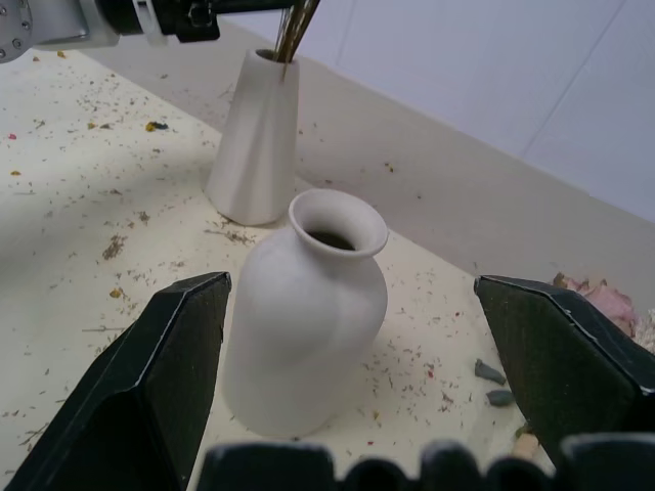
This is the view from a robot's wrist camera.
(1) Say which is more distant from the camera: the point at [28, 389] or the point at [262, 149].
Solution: The point at [262, 149].
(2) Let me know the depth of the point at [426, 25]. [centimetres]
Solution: 68 cm.
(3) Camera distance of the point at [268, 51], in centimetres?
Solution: 32 cm.
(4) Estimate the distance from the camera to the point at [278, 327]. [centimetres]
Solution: 18 cm.
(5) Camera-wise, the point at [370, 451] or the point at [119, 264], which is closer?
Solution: The point at [370, 451].
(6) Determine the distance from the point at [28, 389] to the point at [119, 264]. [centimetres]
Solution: 10 cm.
